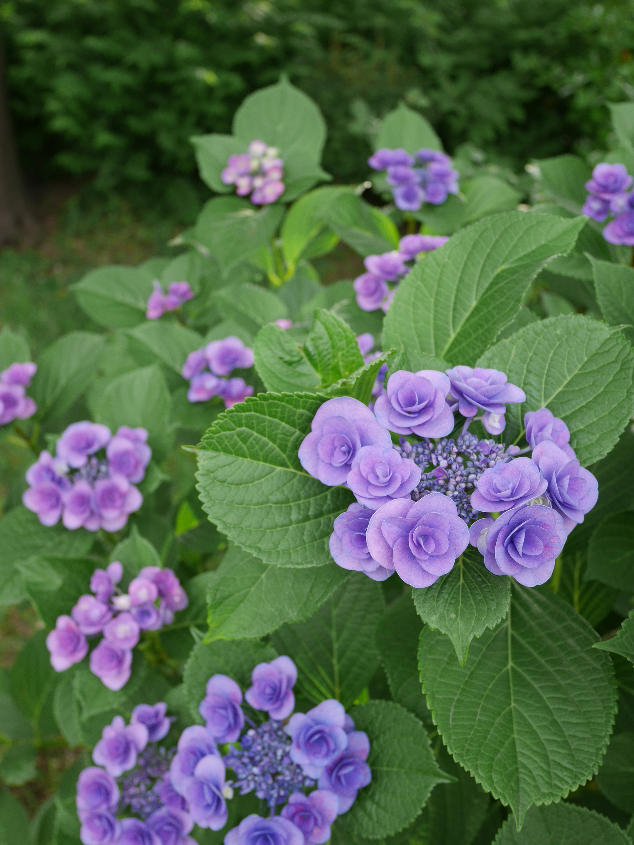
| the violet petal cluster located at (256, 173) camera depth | 774mm |
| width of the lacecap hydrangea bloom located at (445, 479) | 132mm |
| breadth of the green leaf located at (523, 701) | 89mm |
